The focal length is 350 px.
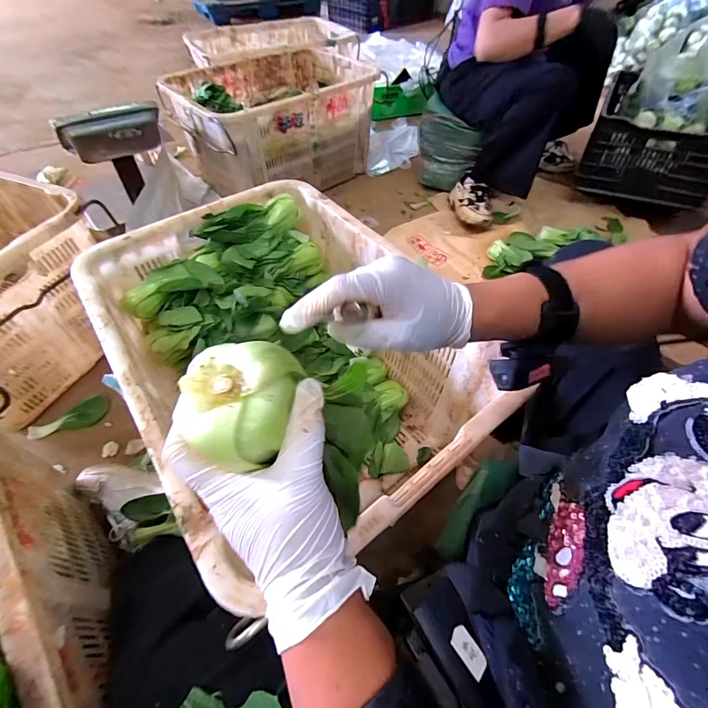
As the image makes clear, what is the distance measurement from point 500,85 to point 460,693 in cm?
139.1

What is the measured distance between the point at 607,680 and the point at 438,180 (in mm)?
1477

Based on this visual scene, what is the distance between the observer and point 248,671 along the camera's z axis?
12.37 inches

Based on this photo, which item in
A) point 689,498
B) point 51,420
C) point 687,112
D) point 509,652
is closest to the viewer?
point 689,498

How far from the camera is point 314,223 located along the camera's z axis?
2.539 ft

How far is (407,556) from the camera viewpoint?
65.4cm

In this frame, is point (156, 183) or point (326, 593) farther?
point (156, 183)

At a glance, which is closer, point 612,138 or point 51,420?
point 51,420

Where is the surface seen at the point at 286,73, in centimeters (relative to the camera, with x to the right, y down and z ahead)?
(-27.1, -111.7, 140.3)

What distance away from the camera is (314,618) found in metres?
0.168

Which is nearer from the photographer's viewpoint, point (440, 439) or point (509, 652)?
point (509, 652)

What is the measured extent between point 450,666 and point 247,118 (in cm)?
122.9

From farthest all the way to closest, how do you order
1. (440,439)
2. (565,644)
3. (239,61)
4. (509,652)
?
(239,61) → (440,439) → (509,652) → (565,644)

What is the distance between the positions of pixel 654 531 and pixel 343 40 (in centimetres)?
192.3

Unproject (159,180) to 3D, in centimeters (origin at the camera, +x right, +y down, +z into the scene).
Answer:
(-64.2, -57.3, 116.4)

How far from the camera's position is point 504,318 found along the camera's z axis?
0.282 meters

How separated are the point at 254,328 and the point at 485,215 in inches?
35.18

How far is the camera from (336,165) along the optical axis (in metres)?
1.339

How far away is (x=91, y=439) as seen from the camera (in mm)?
782

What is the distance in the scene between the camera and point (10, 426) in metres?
0.764

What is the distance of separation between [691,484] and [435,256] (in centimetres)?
107.5

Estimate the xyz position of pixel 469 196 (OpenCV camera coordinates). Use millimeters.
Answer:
(393, -536, 1201)

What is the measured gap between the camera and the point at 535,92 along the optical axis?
100.5 centimetres
